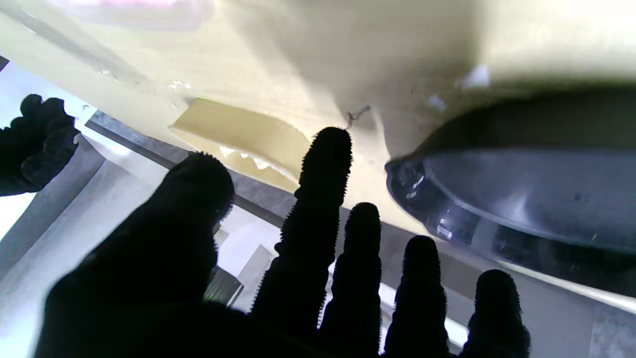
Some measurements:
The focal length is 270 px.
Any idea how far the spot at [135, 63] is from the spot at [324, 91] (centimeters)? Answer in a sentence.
The segment joining the spot at [135, 63] and the spot at [324, 91] has a length of 20.2 cm.

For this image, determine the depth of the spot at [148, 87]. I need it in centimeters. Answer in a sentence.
Along the camera's viewing axis, the spot at [148, 87] is 29.6 cm out.

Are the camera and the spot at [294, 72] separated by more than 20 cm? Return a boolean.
False

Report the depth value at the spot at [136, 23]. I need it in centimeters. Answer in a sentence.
In camera coordinates, the spot at [136, 23] has a depth of 17.9 cm.

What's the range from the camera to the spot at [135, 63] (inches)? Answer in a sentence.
The z-distance from the camera to the spot at [135, 63] is 9.7 in.

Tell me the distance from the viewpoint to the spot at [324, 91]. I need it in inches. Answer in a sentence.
Along the camera's viewing axis, the spot at [324, 91] is 6.2 in out.

